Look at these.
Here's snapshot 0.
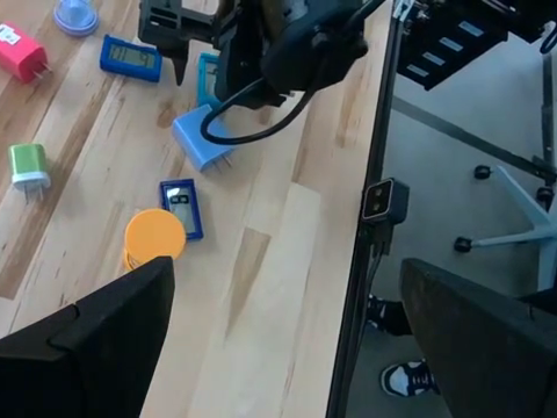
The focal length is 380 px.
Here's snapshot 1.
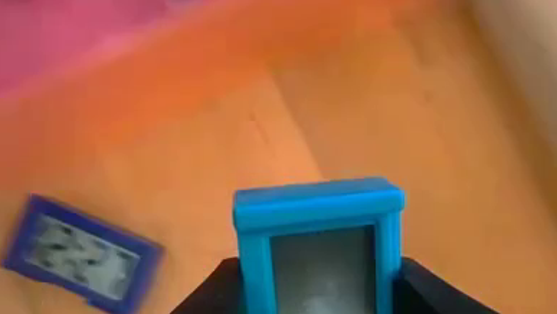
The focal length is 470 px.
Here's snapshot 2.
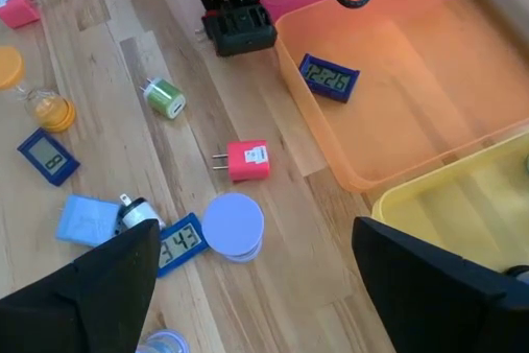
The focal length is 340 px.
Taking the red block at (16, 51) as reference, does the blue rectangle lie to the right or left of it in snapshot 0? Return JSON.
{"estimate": "right"}
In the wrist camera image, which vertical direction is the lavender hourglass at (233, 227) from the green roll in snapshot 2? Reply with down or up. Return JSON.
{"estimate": "down"}
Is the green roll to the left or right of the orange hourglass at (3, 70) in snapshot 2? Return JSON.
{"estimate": "right"}
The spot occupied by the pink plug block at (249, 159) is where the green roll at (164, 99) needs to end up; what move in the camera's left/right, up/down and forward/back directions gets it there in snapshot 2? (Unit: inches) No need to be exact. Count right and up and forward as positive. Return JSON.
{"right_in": 3, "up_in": -3, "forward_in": -1}
